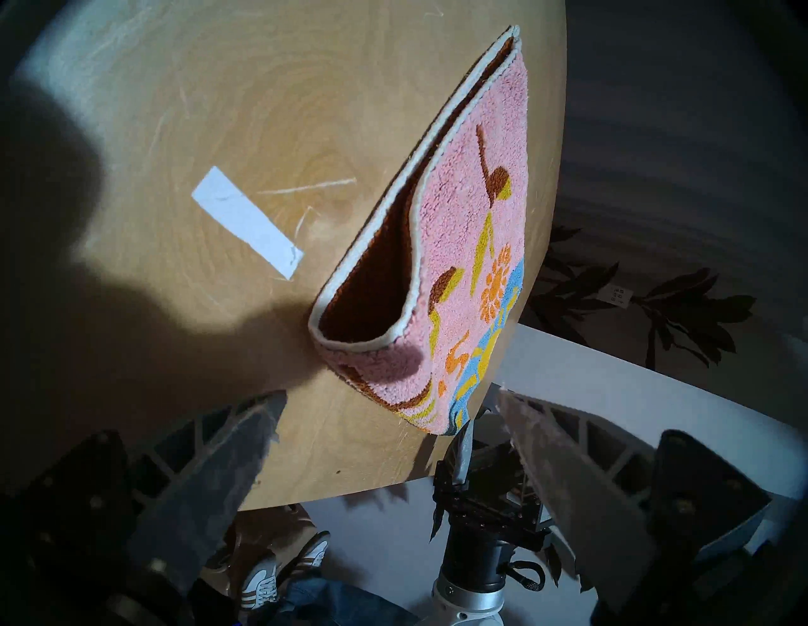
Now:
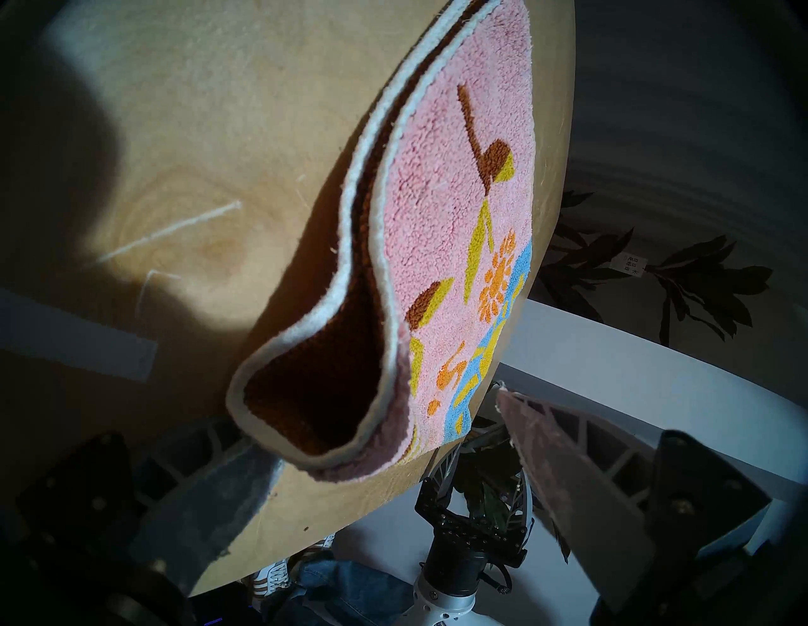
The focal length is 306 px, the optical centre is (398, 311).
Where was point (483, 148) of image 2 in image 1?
[489, 171]
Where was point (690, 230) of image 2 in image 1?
[674, 264]
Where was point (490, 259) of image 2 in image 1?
[490, 264]
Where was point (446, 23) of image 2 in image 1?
[471, 81]
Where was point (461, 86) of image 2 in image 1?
[478, 126]
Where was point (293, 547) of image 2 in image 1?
[326, 489]
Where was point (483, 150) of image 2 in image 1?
[489, 173]
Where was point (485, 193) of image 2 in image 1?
[490, 206]
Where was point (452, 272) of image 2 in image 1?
[464, 263]
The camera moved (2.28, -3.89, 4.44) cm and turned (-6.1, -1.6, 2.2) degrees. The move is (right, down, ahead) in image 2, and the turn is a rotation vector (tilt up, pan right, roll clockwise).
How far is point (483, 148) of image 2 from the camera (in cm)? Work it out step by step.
Match in image 1: (489, 171)
Lens distortion: small
With the camera's turn undone = (489, 171) rotated by (6.1, 1.6, -2.2) degrees = (498, 124)
Parallax in y = 124 - 148 = -24 px
Pixels from centre = 124 - 311 = -187 px
Depth = (focal length × move down - pixels from centre × move ahead) / parallax = (306 × (-3.89) - (-187) × 4.44) / (-24) = (-1190.34 - (-830.28)) / (-24) = -360.06 / (-24) = 15.0 cm
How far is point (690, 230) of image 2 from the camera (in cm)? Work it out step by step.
Match in image 1: (674, 264)
Lens distortion: too large to triangulate
Depth by eye ≈ 102.7 cm
